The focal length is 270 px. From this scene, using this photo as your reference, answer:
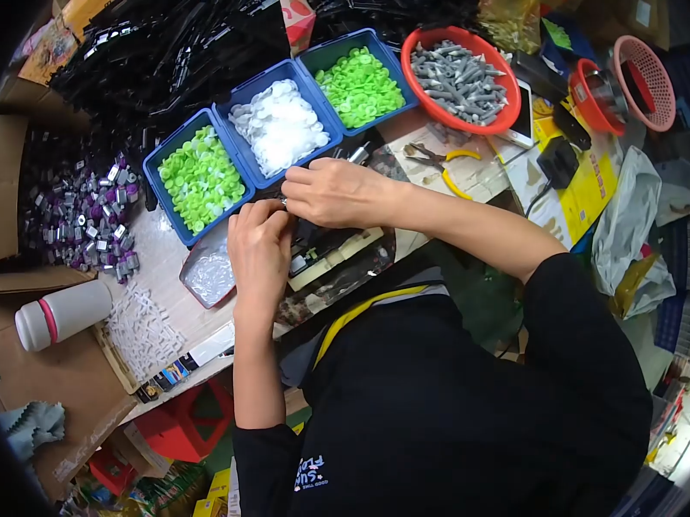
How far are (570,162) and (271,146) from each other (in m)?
0.492

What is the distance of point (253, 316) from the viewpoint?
10.35 inches

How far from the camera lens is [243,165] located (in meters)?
0.291

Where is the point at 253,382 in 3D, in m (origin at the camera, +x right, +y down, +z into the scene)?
(-0.107, 0.141, 0.267)

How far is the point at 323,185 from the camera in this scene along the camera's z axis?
0.250m

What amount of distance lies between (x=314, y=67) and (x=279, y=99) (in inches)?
2.89

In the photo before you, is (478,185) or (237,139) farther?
(478,185)

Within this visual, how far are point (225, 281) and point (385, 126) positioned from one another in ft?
1.030

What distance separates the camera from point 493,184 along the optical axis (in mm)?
363

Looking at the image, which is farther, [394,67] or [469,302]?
[469,302]

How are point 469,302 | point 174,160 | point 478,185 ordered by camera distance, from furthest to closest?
point 469,302
point 478,185
point 174,160

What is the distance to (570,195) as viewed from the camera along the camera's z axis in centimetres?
36.8

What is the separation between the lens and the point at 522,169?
35.3 centimetres

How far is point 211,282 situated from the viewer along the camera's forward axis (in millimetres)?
344

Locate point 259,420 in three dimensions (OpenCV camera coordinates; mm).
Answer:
(-109, 199, 271)

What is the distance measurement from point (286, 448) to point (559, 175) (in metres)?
0.582

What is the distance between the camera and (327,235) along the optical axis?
1.063 ft

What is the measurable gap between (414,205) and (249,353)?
0.238m

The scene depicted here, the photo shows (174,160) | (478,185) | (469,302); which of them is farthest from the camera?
(469,302)

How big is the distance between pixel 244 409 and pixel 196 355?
0.133 meters

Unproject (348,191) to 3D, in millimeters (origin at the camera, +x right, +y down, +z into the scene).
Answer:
(3, -65, 250)

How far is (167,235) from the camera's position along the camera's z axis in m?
0.330

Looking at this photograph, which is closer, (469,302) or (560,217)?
(560,217)
